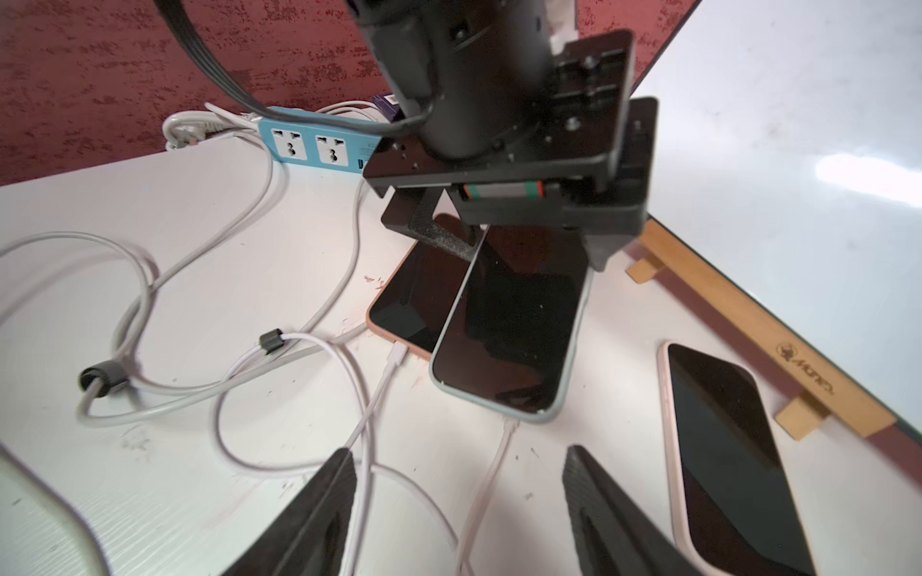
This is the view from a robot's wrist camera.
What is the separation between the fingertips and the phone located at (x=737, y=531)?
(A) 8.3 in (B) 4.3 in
(A) 8.3 in
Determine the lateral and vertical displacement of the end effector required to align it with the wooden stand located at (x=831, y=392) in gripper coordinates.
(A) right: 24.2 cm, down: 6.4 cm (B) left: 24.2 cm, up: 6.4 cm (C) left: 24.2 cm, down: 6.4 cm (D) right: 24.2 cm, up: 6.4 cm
(A) right: 24.2 cm, down: 6.4 cm
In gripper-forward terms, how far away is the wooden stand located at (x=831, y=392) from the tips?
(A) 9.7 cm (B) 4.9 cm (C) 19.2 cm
(A) 9.7 cm
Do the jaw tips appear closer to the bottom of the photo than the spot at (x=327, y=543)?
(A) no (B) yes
(A) no
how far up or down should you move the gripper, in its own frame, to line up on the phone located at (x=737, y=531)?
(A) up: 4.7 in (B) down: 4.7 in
(B) down: 4.7 in
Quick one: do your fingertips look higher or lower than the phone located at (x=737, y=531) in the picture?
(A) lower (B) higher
(B) higher
